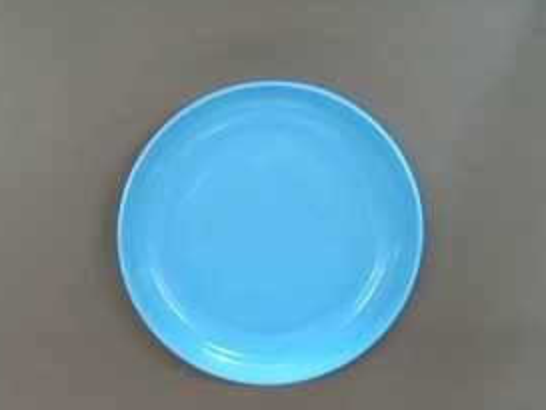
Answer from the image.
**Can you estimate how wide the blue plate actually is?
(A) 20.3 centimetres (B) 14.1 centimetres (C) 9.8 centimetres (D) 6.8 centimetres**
A

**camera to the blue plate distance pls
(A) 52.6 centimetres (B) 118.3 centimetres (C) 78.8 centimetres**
A

